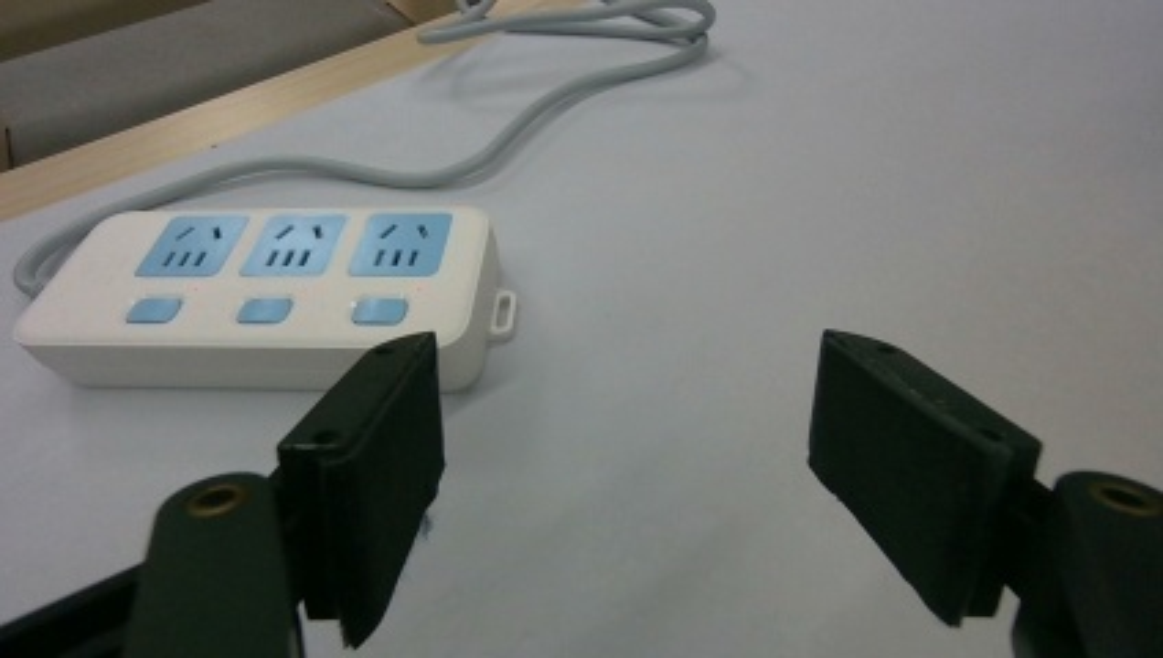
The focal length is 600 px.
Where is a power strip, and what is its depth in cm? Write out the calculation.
Location: (215, 297)
Edges: (37, 300), (514, 300)
Size in the image = 514 − 37 = 477 px
Actual size ≈ 17.5 cm
Depth = focal length × actual size / size in the image = 600 × 17.5 / 477 = 22.0 cm
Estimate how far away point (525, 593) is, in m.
0.172
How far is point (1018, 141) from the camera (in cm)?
29.7
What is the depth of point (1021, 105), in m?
0.316
